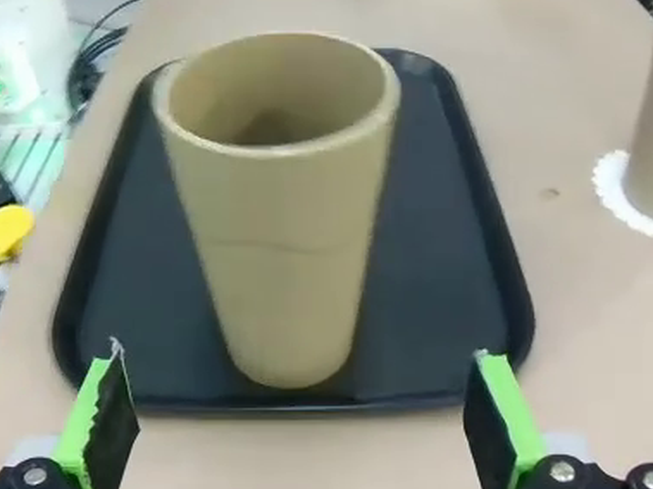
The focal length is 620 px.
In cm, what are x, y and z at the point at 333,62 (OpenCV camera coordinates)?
(0.3, -7.4, 24.9)

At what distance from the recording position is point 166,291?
0.35 meters

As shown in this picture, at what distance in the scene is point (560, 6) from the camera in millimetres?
631

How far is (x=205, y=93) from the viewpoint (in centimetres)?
24.5

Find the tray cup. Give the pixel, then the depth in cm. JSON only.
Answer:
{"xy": [279, 198], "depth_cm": 20.6}

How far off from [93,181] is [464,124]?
268 millimetres

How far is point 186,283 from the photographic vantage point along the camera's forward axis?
1.180ft

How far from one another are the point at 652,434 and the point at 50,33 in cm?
74.8

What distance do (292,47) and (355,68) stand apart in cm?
2.9

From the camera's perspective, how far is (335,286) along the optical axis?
0.26m

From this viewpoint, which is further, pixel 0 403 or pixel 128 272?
pixel 128 272

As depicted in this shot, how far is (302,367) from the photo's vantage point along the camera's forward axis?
29.7 cm

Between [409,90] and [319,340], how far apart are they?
28.0 centimetres

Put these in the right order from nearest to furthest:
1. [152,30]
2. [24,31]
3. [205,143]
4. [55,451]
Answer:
[55,451], [205,143], [152,30], [24,31]

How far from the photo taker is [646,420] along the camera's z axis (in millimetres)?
292

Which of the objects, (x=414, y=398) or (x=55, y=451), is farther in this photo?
(x=414, y=398)

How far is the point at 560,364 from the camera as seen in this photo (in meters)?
0.32

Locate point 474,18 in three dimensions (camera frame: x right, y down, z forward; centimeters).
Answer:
(15.4, -22.9, 60.2)
